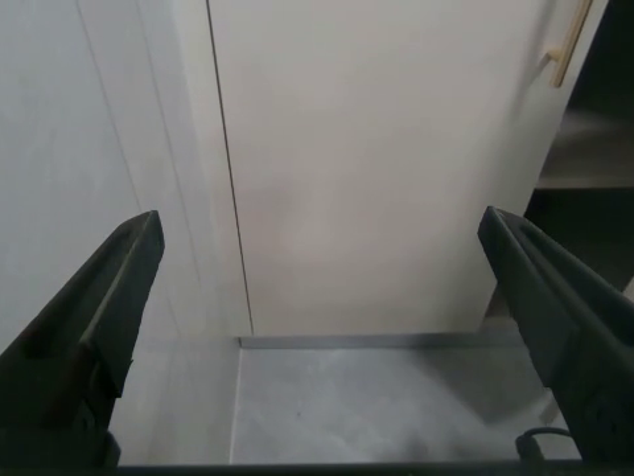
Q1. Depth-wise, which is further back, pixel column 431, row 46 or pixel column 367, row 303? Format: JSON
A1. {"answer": "pixel column 367, row 303"}

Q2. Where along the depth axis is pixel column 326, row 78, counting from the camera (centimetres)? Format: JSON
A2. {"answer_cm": 45.1}

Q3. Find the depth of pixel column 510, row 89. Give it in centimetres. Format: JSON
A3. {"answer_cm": 47.8}

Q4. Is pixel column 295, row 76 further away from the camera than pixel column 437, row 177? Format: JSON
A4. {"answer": false}

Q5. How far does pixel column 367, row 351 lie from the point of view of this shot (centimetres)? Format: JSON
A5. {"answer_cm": 84.3}

